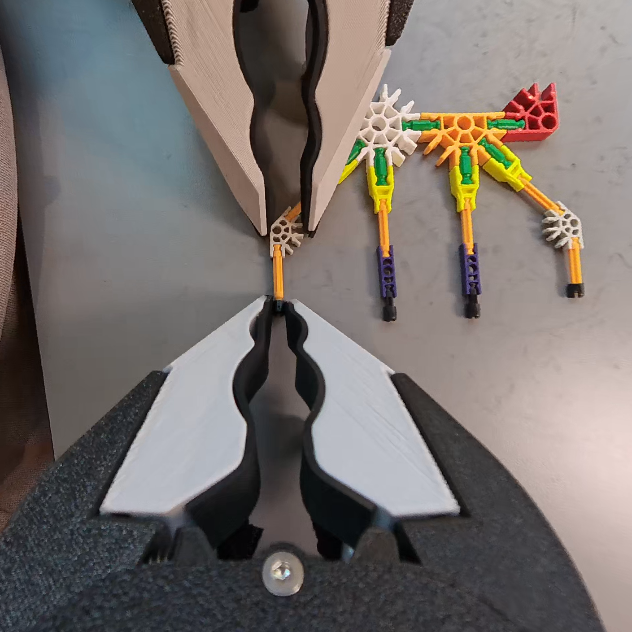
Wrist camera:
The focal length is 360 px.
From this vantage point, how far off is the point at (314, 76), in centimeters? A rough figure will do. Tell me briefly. The range from the camera to the point at (314, 76) is 12 centimeters.
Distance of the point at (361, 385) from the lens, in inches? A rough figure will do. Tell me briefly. The depth of the point at (361, 385) is 4 inches.
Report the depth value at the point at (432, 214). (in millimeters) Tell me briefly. The point at (432, 214) sits 171 millimeters from the camera.
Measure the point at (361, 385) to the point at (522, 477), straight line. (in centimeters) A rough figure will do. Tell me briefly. From the point at (361, 385) to the point at (522, 477) it is 11 centimeters.
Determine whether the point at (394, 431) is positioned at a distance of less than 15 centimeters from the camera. Yes
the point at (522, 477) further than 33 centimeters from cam No
